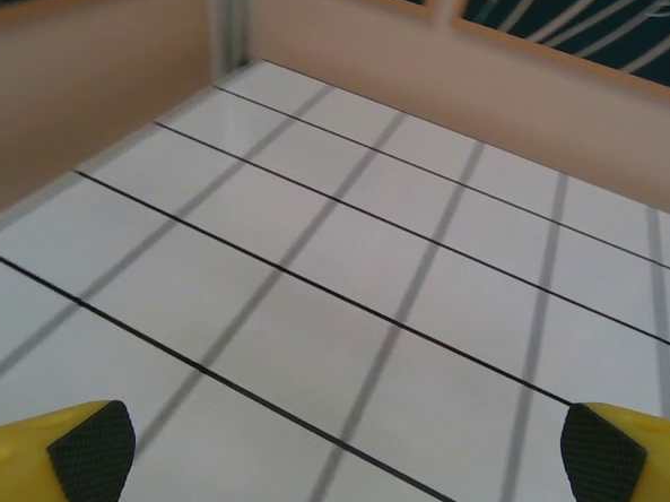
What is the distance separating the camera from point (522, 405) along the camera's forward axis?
0.299m

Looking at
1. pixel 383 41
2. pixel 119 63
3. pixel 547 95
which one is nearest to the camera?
pixel 119 63

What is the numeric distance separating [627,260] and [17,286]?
510 mm

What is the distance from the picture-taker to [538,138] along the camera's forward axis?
0.518 m

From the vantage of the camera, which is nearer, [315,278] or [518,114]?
[315,278]

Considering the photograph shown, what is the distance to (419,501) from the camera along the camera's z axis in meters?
0.248

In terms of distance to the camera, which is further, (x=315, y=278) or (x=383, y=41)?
(x=383, y=41)

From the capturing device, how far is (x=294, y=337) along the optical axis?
0.311 m

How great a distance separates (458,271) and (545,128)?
24.7 cm

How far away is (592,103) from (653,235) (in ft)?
0.502

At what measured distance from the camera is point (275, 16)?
566mm

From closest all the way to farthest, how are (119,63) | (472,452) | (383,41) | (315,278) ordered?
(472,452)
(315,278)
(119,63)
(383,41)

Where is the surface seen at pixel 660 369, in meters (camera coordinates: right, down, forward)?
(0.251, 0.091, 0.336)

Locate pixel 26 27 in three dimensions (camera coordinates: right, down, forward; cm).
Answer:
(-24.7, -17.9, 36.3)

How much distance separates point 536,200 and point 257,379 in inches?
13.53

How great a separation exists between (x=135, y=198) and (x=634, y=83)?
494 mm

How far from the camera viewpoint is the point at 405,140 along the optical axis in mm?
508

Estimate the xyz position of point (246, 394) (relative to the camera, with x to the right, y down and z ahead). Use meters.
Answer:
(-0.055, 0.089, 0.277)

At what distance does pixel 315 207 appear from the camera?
408mm

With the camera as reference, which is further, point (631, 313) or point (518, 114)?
point (518, 114)

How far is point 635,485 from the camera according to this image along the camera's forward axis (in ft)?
0.232

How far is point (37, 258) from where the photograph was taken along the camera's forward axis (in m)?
0.326

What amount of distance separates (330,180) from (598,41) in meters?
0.300
